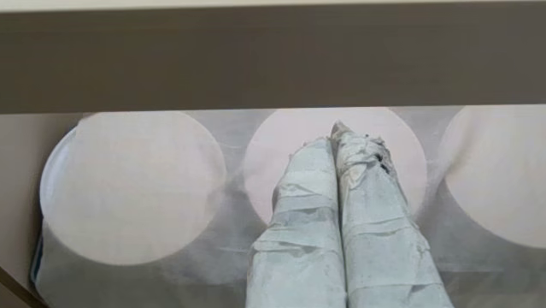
true distance the spot at (41, 162) to the spot at (349, 47): 56cm
closer one (the spot at (306, 88), the spot at (41, 162)): the spot at (306, 88)
more distant: the spot at (352, 96) or the spot at (349, 47): the spot at (352, 96)
lens-to-spot at (499, 294) distance: 69cm
spatial distance the spot at (186, 150) to the spot at (466, 262): 40cm
camera depth of the spot at (466, 262): 67cm
